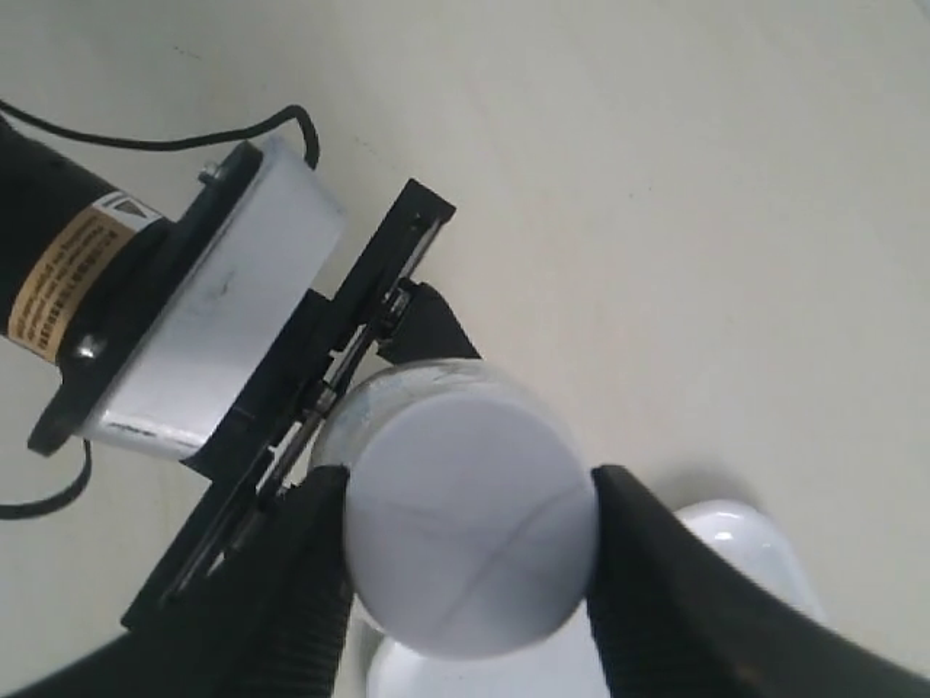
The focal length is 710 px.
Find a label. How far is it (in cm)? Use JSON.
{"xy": [73, 262], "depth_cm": 19.5}
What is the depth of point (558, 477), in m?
0.100
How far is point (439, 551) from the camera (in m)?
0.088
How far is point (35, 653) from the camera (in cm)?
31.5
